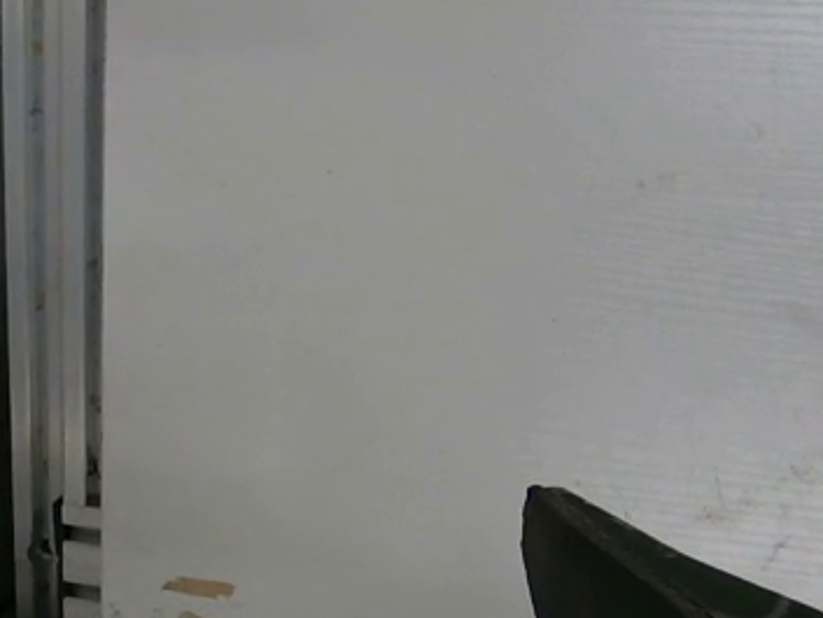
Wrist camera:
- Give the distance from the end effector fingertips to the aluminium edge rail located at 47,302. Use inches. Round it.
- 11in
